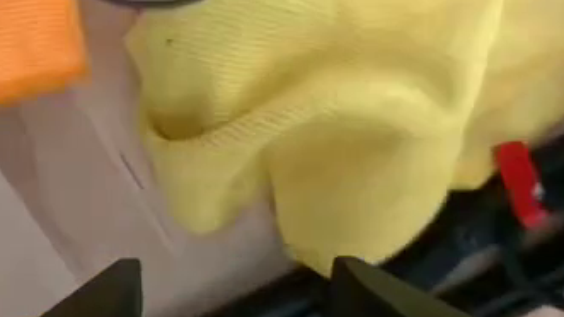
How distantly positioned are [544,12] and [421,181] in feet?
0.23

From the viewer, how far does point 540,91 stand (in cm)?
24.5

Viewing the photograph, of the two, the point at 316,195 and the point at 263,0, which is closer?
the point at 263,0

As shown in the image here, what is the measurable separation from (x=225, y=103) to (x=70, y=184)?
87 millimetres

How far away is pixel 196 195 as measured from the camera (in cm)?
20.2

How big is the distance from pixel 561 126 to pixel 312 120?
13.9 cm

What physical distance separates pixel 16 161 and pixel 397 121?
15.2 centimetres

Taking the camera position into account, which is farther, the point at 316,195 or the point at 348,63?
the point at 316,195

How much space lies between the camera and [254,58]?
18.6 cm

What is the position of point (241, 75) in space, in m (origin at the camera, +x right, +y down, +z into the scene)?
(-0.014, -0.027, 0.187)

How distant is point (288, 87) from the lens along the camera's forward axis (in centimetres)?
19.1

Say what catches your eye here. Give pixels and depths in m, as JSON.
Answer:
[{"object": "yellow towel", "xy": [389, 92], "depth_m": 0.190}]

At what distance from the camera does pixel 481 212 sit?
0.834ft

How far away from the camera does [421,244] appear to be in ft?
0.81

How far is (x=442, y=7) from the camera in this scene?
0.624 feet

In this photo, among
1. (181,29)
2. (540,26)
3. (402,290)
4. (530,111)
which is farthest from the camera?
(530,111)

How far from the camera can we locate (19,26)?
0.590 ft

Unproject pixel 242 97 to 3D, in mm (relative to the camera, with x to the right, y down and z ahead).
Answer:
(-14, -20, 190)
